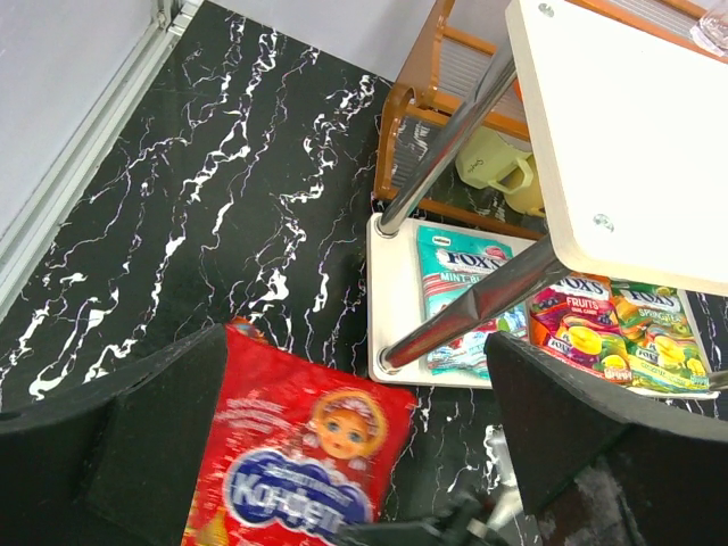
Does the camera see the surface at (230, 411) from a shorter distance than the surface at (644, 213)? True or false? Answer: false
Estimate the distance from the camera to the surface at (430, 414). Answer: 51.9 cm
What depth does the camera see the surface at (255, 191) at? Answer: 55.9 cm
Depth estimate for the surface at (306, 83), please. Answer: 66.0 cm
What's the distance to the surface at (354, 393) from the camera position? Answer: 43.4 cm
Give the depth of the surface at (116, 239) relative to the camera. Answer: 48.0 cm
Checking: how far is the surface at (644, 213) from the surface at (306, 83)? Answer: 55.3 cm
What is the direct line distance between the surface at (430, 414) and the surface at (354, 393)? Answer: 13.1 cm
